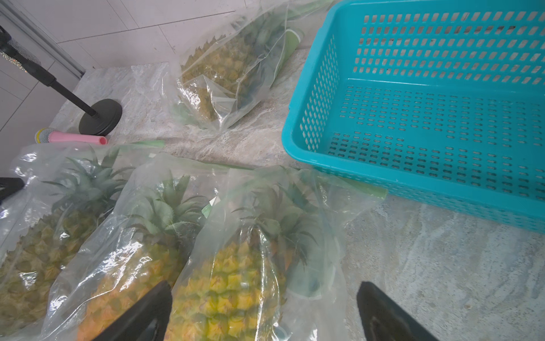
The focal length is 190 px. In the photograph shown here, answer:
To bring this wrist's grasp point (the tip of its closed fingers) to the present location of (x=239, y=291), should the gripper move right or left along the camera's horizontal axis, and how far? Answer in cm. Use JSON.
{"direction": "left", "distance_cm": 2.4}

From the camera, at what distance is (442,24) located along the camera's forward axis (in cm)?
26.0

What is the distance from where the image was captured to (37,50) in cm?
56.7

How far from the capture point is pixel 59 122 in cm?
55.2

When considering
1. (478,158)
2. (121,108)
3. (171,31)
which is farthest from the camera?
(121,108)

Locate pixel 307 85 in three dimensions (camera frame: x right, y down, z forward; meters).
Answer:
(0.056, -0.115, 0.248)

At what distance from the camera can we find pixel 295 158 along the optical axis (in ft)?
0.717

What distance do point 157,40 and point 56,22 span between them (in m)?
0.299

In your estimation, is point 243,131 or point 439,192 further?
point 243,131

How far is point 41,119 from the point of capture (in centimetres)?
59.5

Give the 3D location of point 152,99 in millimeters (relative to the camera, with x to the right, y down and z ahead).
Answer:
(-285, -194, 488)

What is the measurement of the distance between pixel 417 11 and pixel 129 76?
674mm

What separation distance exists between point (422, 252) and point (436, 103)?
0.225 metres

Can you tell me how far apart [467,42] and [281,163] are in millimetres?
300

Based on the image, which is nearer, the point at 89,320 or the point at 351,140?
the point at 89,320

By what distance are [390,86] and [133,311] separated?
43.3 centimetres

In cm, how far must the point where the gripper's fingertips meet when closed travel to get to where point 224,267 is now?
11.3

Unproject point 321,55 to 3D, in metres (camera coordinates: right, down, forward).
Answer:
(0.080, -0.163, 0.268)

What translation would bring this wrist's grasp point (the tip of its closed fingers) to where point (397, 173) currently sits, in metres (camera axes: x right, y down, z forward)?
(0.128, -0.057, 0.088)

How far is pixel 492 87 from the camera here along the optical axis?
285 mm

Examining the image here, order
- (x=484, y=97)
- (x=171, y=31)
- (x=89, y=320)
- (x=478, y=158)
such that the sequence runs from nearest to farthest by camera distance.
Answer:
(x=89, y=320), (x=478, y=158), (x=484, y=97), (x=171, y=31)

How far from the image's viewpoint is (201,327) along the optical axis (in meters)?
0.176

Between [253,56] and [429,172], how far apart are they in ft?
1.058

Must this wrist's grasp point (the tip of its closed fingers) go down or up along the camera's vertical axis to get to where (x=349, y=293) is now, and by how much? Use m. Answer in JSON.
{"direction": "down", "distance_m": 0.081}

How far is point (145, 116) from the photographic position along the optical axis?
46.8 cm

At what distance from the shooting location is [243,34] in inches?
12.67

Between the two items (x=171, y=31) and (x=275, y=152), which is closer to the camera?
(x=275, y=152)
